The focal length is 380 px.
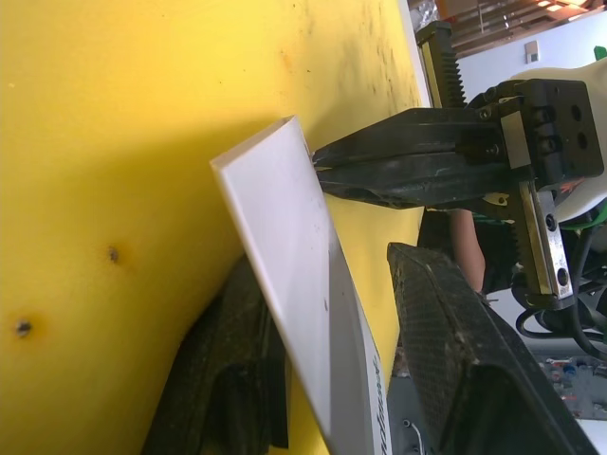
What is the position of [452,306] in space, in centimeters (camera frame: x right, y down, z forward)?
(2.5, 1.3, 6.4)

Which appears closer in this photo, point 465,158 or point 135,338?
point 135,338

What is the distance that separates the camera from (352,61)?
0.580 ft

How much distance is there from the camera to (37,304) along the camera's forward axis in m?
0.048

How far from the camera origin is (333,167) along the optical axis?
11.2 cm

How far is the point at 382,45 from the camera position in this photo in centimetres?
23.8

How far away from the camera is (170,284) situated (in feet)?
0.213

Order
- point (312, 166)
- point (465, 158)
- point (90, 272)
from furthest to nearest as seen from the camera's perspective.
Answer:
1. point (465, 158)
2. point (312, 166)
3. point (90, 272)

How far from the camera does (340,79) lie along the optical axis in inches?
6.19

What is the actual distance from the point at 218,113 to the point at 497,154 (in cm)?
9.9

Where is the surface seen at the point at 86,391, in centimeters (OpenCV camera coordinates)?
(-3.1, 2.3, 5.2)

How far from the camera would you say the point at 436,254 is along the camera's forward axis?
79 mm

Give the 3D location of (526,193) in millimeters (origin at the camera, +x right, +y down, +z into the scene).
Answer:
(78, -12, 131)

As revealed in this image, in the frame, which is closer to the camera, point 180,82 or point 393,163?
point 180,82

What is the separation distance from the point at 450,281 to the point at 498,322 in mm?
11

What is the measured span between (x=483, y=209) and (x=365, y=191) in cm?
7.3

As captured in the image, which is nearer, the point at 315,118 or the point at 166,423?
the point at 166,423

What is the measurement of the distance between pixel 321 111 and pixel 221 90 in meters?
0.055

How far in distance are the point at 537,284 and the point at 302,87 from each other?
10.9cm

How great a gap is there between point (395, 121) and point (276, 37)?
0.044 metres

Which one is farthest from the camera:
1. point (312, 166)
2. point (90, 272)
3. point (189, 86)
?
point (312, 166)

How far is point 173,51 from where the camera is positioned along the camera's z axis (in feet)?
0.240

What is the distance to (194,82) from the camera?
0.254 ft
